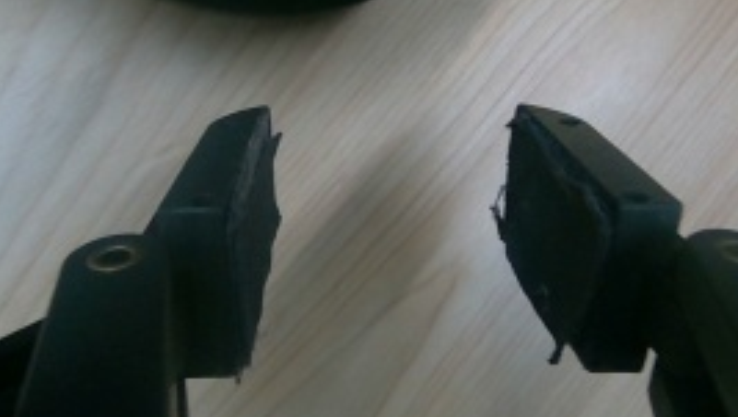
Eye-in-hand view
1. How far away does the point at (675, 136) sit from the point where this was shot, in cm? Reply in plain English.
Looking through the camera, the point at (675, 136) is about 13.8 cm away.
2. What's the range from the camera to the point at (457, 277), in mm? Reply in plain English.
Relative to the camera, the point at (457, 277) sits at a depth of 134 mm.
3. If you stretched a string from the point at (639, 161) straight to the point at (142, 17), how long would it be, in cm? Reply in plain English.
The direct distance between the point at (639, 161) and the point at (142, 17) works out to 11.6 cm.
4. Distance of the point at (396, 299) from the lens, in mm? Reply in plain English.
The camera sees the point at (396, 299) at a depth of 133 mm.
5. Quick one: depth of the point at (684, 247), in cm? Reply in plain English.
Relative to the camera, the point at (684, 247) sits at a depth of 7.6 cm.
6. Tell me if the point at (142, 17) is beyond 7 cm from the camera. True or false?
True.
